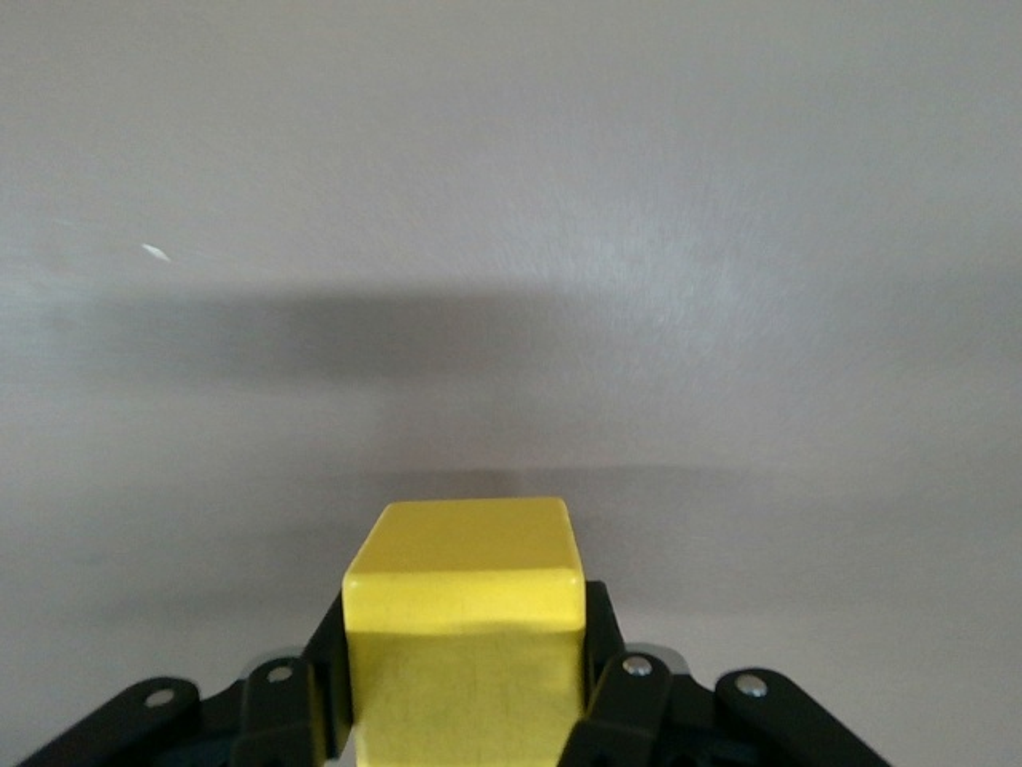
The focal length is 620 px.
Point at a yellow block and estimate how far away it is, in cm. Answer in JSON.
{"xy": [463, 590], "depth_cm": 12.7}
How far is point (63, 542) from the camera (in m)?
0.212
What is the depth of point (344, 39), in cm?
19.2
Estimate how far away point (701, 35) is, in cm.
19.2
